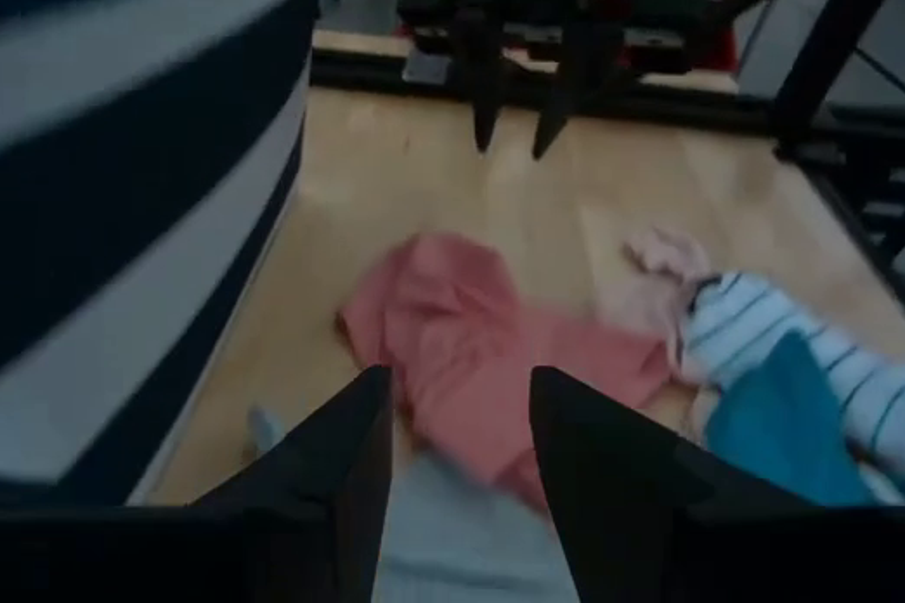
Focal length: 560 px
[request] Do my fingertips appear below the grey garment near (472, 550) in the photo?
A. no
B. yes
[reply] A
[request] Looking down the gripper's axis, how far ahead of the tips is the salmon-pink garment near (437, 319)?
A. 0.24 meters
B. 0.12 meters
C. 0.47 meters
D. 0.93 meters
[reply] A
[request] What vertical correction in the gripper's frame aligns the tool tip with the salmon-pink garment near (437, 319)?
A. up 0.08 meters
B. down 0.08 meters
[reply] B
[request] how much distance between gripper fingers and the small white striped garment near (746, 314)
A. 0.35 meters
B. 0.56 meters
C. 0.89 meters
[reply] A
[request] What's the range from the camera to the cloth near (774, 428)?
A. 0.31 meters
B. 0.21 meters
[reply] A
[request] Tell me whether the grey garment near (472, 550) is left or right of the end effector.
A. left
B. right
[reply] B
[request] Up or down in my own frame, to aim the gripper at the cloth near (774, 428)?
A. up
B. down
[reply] B
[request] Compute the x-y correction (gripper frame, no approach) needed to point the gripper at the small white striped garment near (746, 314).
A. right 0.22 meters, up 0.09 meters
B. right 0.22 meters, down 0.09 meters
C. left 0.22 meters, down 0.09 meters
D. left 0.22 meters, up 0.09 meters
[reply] B
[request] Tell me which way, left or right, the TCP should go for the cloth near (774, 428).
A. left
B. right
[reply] B
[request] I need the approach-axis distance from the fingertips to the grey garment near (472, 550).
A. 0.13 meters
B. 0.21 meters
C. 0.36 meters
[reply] A
